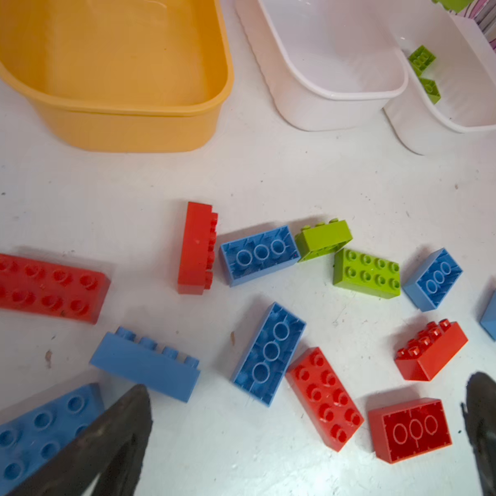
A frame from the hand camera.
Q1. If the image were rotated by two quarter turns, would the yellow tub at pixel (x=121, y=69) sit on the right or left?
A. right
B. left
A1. A. right

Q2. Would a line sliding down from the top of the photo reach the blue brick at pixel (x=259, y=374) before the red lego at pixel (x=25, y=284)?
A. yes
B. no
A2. B. no

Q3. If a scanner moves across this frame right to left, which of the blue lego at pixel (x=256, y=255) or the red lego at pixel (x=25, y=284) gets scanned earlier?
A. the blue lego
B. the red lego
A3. A. the blue lego

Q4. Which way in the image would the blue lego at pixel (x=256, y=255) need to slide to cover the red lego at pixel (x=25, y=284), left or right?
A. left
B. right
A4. A. left

